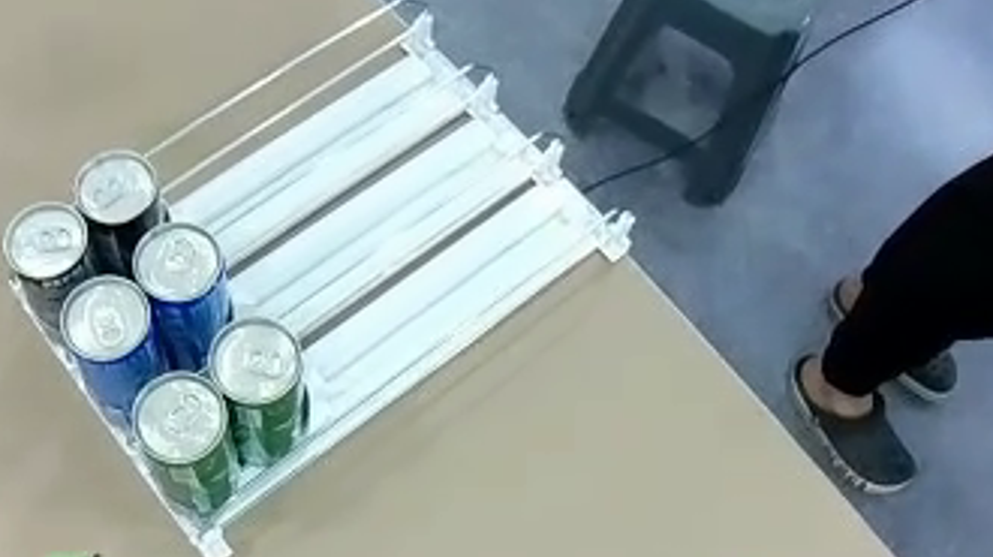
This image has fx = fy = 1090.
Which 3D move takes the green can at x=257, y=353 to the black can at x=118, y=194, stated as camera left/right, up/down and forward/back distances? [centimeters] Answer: Left 9.2 cm, then up 9.4 cm, then forward 5.3 cm.
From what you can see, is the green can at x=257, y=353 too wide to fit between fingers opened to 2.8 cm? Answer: Yes.
